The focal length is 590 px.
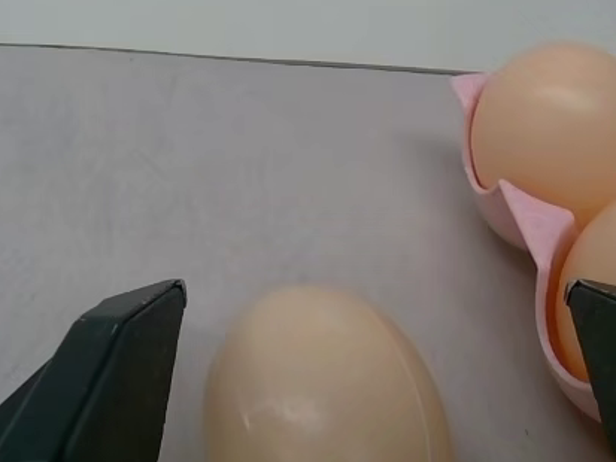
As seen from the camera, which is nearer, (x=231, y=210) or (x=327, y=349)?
(x=327, y=349)

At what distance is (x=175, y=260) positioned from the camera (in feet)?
0.442

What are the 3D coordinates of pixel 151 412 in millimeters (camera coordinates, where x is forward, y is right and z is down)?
(87, -23, 27)

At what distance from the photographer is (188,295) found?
0.424 feet

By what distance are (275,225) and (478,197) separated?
0.049 metres

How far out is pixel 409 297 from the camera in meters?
0.136

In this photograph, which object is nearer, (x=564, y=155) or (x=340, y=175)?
(x=564, y=155)

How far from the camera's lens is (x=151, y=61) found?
0.590 ft

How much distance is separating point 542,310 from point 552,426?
28 millimetres

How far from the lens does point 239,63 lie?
0.186 m

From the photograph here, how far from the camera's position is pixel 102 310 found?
8.5 cm

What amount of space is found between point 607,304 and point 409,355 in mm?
31

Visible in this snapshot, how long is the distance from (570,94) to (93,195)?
0.111 m

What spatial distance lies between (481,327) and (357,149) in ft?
0.204

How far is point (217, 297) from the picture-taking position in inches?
5.11

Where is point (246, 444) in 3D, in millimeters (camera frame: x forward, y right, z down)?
(86, -9, 32)

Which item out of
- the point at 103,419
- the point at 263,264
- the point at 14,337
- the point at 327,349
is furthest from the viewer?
the point at 263,264

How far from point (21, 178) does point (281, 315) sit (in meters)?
0.086

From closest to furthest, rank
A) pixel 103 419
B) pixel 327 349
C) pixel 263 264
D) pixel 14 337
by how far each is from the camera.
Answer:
1. pixel 103 419
2. pixel 327 349
3. pixel 14 337
4. pixel 263 264

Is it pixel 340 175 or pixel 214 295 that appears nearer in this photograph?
pixel 214 295

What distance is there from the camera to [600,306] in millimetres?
91

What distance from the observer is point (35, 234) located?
0.439 ft

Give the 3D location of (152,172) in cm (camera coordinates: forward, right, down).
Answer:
(15.1, -3.9, -1.5)
